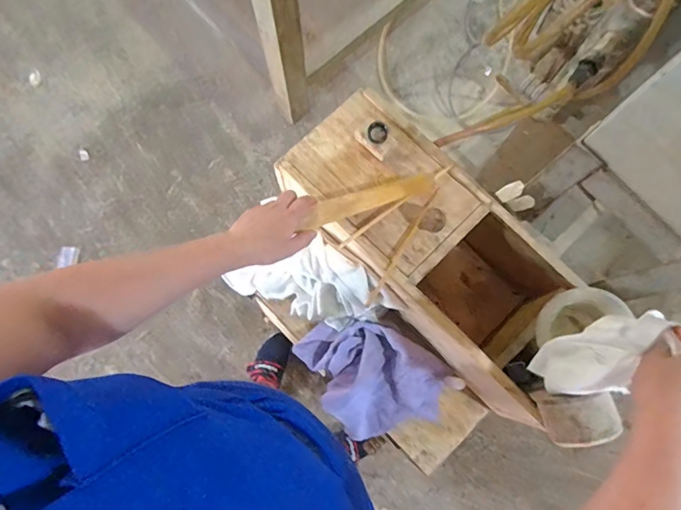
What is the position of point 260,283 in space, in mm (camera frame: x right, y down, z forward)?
(-138, 50, 765)

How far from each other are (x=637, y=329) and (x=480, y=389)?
0.30m

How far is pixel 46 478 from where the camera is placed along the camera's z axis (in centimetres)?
18.7

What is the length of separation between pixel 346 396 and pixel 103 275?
1.410 feet

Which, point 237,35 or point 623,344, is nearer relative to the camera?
point 623,344

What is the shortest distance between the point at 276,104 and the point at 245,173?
0.26 metres

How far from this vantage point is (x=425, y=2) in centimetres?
155.1

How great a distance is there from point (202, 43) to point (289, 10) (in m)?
0.68

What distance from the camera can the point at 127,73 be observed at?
155.7 cm

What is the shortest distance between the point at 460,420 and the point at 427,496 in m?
0.64

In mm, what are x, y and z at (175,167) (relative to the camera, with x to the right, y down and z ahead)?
(-537, -284, 1436)

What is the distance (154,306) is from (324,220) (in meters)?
0.24

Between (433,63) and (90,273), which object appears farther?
(433,63)

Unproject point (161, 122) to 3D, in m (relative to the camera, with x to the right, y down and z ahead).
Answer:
(-0.606, -0.450, 1.495)

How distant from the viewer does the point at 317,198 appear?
0.63 meters

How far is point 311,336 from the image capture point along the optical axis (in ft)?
2.47

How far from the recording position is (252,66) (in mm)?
1501

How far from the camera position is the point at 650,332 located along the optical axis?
1.515 feet

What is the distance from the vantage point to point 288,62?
3.757 ft

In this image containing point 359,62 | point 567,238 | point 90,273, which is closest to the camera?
point 90,273

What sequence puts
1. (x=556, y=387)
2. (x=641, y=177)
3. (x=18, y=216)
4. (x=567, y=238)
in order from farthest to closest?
(x=18, y=216), (x=567, y=238), (x=556, y=387), (x=641, y=177)

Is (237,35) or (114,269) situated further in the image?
(237,35)

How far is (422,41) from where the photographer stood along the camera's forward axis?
156.3cm
